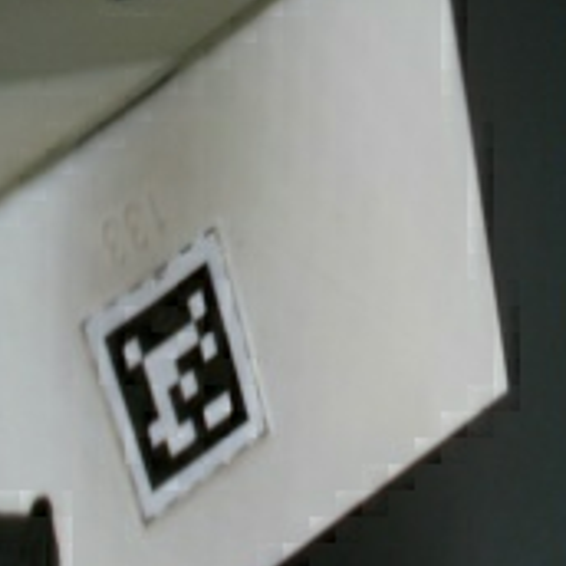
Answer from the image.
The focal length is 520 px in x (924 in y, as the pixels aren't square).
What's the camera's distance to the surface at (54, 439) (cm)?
9.3cm.
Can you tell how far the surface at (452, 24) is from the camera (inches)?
3.6in.
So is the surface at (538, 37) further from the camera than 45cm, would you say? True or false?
False.
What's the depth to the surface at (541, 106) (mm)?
315mm.
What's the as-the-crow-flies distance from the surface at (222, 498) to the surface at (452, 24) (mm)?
65mm.
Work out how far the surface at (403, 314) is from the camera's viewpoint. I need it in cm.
10.0cm.
